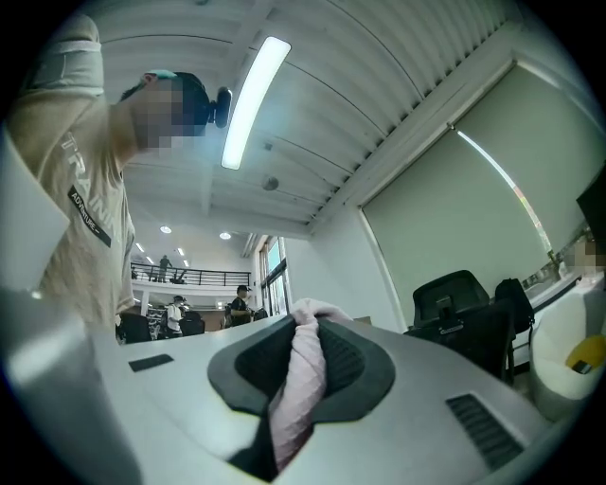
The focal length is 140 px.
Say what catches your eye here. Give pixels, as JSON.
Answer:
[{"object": "fabric", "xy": [295, 380]}]

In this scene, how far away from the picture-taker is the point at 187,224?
1.842 meters

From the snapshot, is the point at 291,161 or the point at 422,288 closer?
the point at 422,288

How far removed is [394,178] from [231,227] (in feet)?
8.538

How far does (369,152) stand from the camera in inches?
67.99

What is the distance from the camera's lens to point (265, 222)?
2.584 metres

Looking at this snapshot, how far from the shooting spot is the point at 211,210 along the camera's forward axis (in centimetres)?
208.0

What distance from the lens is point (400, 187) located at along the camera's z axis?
5.494 ft

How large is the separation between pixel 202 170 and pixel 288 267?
9.911 ft

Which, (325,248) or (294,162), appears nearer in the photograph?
(294,162)

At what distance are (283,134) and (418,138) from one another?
1.659m

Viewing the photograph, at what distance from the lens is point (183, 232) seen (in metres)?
4.638

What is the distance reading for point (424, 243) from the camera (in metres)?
1.382

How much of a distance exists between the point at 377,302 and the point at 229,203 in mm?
2606

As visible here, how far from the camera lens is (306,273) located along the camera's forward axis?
307.4cm

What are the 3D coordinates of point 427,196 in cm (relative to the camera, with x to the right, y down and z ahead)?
(148.2, -55.5, 136.0)

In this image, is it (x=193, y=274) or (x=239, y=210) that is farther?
(x=193, y=274)

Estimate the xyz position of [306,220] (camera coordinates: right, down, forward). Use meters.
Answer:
(0.047, -0.467, 2.945)
